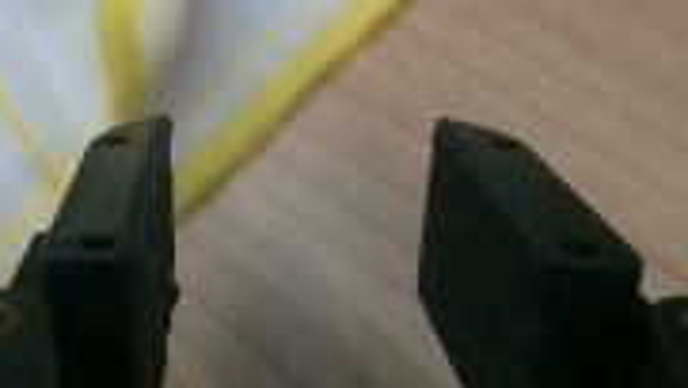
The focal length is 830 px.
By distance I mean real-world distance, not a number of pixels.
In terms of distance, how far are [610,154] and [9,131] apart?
0.101 meters

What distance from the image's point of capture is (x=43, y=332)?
0.217 feet

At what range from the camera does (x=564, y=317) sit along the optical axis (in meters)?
0.074

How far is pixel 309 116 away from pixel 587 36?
5.5cm

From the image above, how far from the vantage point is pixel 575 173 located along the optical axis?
0.145 meters

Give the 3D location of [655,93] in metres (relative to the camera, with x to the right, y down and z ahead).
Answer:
(0.054, -0.018, 0.155)

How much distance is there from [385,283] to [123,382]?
6.5cm

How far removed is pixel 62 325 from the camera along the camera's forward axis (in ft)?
0.231

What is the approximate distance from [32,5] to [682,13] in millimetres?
120

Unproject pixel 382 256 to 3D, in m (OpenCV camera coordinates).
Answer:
(0.005, 0.010, 0.134)

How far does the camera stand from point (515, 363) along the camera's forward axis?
78 mm

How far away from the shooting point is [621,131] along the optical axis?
0.150 metres

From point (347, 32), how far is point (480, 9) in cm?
2.6

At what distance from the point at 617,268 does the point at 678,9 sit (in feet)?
0.356

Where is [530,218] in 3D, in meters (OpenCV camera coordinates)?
(0.016, 0.002, 0.078)

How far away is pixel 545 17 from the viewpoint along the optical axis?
6.32 inches

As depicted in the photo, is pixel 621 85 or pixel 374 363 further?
pixel 621 85

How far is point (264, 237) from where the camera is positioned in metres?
0.133

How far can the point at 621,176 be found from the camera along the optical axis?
0.146 meters

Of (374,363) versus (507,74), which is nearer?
(374,363)
